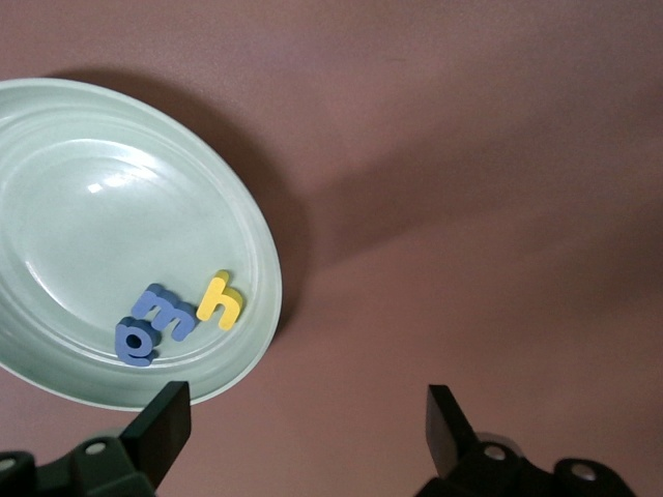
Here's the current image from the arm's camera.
Operator: What's the camera depth reading for the blue rounded letter seen at x=134, y=342? Tell me briefly.
Robot: The blue rounded letter seen at x=134, y=342 sits about 259 mm away.
Operator: What is the direct line distance between the blue rounded letter seen at x=134, y=342 and point x=576, y=77? Tell me briefly.
Robot: I'd say 294 mm.
Operator: Point x=575, y=467 closer than point x=575, y=268?
Robot: Yes
Operator: Depth to point x=642, y=124, please. Tell me briefly.
Robot: The depth is 204 mm.
Operator: Camera distance of point x=301, y=136? Tell me briefly.
Robot: Estimated at 208 mm.
Operator: How far away from the viewer does point x=576, y=77 sit? Tell me briefly.
Robot: Estimated at 194 mm.
Operator: So is point x=34, y=295 further from the camera than 400 mm, would you say?
Robot: No
